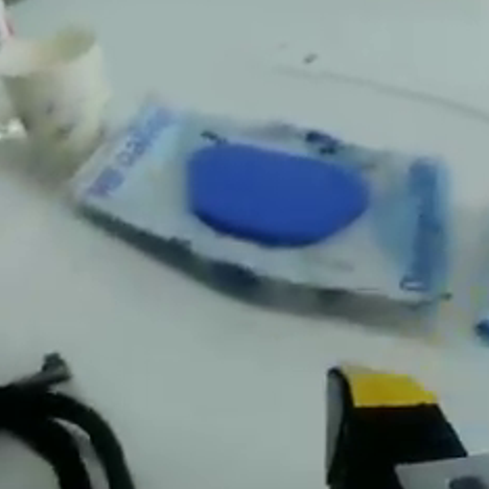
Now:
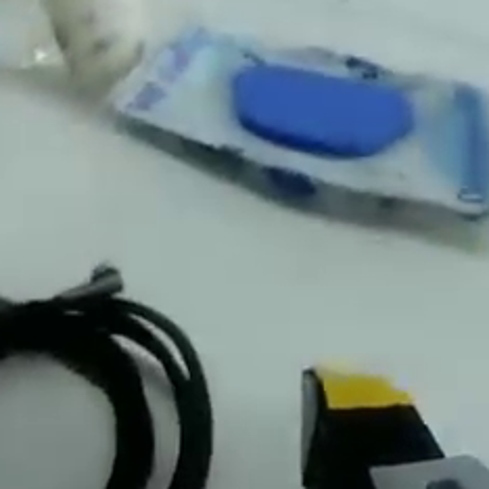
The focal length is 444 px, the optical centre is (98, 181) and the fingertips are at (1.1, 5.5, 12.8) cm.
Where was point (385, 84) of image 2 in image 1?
[342, 161]
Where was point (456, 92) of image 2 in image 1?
[412, 170]
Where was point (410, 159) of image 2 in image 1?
[358, 245]
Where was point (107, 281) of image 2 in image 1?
[56, 371]
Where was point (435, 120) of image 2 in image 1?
[388, 201]
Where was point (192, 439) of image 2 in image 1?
out of view
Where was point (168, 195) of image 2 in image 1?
[119, 285]
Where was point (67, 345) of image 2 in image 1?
[22, 427]
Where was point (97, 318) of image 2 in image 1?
[43, 407]
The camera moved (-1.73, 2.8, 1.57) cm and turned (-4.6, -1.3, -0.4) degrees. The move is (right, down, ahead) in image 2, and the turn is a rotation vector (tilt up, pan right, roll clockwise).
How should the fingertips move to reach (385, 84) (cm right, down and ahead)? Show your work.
Match in image 1: (342, 161)
Lens distortion: too large to triangulate
Depth by eye ≈ 21.5 cm
Right of the camera ≈ 16.7 cm
Down from the camera ≈ -5.6 cm
Offset = (right, down, depth) − fingertips = (16.7, -5.6, 21.5) − (1.1, 5.5, 12.8) = (15.6, -11.1, 8.7) cm
Between the fingers? no
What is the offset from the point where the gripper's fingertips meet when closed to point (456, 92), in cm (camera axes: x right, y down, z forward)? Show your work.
Match in image 1: (412, 170)
Lens distortion: too large to triangulate
Depth by eye ≈ 18.0 cm
Right of the camera ≈ 19.5 cm
Down from the camera ≈ -4.8 cm
Offset = (right, down, depth) − fingertips = (19.5, -4.8, 18.0) − (1.1, 5.5, 12.8) = (18.4, -10.3, 5.2) cm
Between the fingers? no
